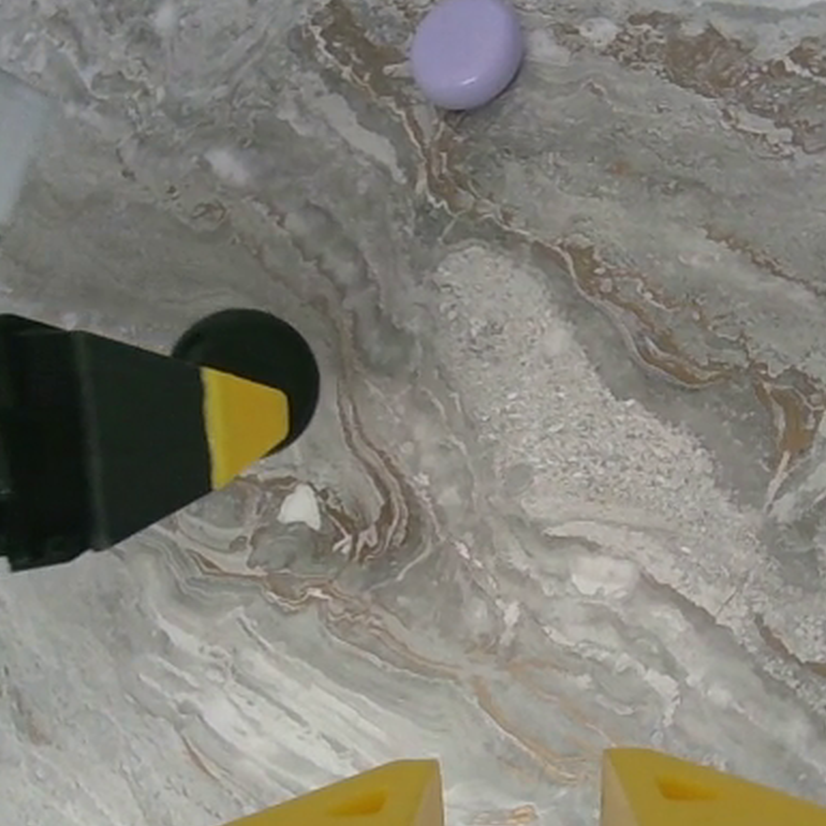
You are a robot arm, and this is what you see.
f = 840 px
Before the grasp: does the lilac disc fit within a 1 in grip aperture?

nope

